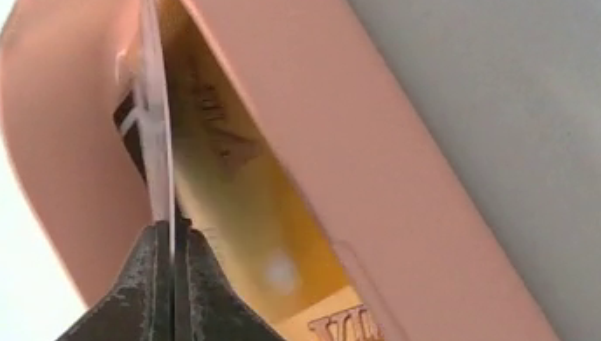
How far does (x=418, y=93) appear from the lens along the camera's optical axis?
0.521 ft

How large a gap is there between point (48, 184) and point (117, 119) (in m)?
0.028

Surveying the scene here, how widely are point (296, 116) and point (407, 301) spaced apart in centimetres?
3.6

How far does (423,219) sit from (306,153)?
0.026 m

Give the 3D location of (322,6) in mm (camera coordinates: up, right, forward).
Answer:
(32, 4, 147)

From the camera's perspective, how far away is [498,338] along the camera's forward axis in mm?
140

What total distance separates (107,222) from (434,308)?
0.363 ft

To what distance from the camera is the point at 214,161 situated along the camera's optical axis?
0.175 metres

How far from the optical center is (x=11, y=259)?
33.8 centimetres

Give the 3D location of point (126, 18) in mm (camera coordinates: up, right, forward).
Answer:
(39, -45, 189)

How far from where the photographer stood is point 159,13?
169mm

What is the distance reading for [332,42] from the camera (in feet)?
0.471

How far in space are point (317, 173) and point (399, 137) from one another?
0.89 inches

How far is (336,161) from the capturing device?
13.2cm

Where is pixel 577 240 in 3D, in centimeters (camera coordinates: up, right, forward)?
(-1.3, 5.0, 14.9)

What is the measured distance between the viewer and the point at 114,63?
201 millimetres

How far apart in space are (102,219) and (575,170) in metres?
0.126

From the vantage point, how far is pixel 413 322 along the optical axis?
0.129 meters
